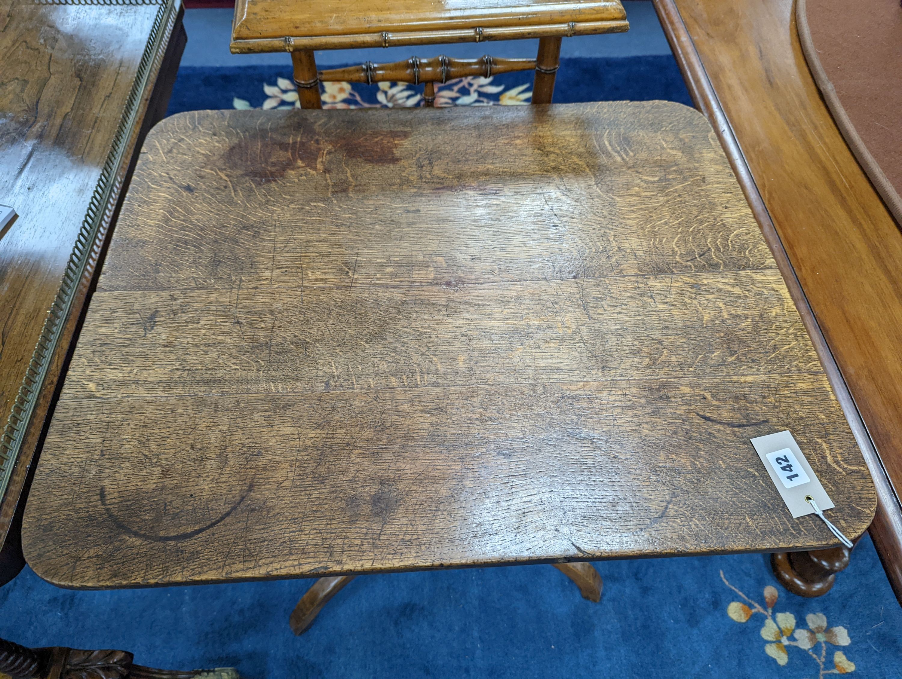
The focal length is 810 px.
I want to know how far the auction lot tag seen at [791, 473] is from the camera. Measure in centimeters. approx. 76 cm
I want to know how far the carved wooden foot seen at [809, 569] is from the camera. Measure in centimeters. approx. 104 cm
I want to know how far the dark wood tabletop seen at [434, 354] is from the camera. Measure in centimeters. approx. 83 cm
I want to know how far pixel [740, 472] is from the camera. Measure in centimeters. approx. 76 cm
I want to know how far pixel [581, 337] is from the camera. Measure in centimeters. approx. 84 cm
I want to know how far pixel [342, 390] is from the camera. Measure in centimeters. approx. 80 cm
